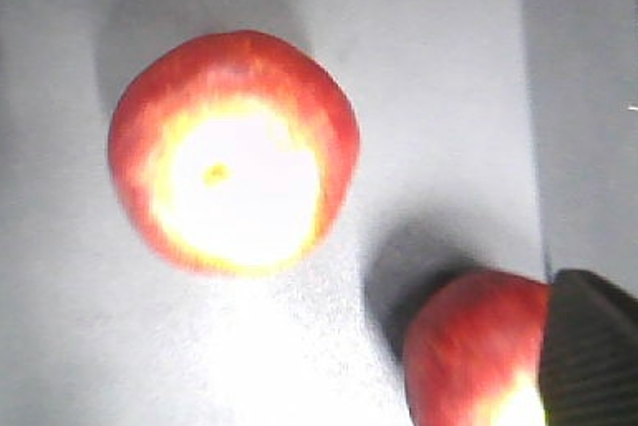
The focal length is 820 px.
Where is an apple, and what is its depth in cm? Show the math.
Pixel: (234, 135)
Endpoints: (146, 240), (319, 67)
Apparent size = √((319 - 146)² + (240 - 67)²) = 245 px
Physical size ≈ 6.7 cm
Depth = focal length · physical size / apparent size = 820 · 6.7 / 245 = 22.4 cm
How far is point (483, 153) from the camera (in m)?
0.30
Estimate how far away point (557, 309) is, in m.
0.11
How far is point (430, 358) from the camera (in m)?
0.26
